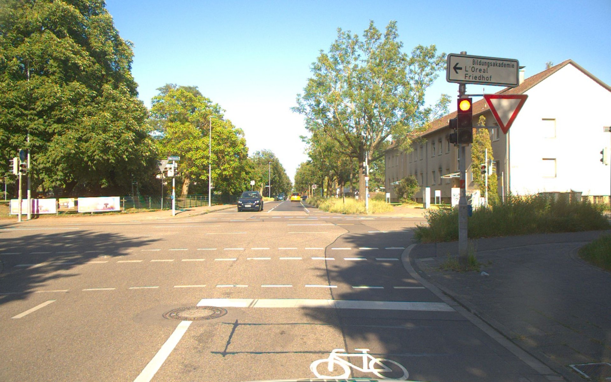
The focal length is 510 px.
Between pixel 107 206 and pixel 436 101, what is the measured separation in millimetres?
23466

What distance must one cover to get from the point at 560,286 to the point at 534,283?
1.27 feet

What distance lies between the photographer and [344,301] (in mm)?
7049

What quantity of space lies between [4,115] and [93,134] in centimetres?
499

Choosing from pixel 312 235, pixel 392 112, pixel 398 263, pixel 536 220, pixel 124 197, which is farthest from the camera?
pixel 124 197

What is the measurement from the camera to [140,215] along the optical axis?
31897 mm

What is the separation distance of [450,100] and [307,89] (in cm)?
1055

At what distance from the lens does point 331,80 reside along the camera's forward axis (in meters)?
35.6

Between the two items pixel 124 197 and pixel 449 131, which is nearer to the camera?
pixel 124 197

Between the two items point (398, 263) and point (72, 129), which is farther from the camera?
point (72, 129)

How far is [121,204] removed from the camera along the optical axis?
35041mm

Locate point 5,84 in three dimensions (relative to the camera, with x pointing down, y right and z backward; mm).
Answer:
(-5451, -16917, -28541)

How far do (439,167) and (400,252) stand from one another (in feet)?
133

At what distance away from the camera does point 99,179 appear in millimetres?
31630

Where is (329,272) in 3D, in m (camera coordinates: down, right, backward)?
(1.48, 0.34, -9.45)

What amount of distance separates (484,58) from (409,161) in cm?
5269

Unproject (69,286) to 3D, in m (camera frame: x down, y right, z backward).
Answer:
(1.54, -3.93, -8.39)

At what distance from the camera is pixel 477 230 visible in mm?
14123

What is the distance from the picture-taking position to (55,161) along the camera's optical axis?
30.3 metres

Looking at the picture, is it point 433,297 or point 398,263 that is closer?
point 433,297

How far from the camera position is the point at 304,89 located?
38.7 meters

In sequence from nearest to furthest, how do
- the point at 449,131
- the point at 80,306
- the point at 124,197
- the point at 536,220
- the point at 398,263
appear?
the point at 80,306 < the point at 398,263 < the point at 536,220 < the point at 124,197 < the point at 449,131

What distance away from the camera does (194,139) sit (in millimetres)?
51440
